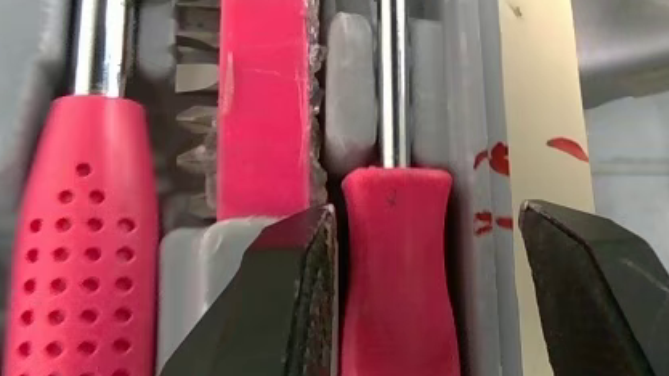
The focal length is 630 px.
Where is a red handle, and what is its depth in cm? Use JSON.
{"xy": [84, 273], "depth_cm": 9.6}
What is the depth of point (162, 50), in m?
0.115
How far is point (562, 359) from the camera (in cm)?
9.2
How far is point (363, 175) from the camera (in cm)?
10.8
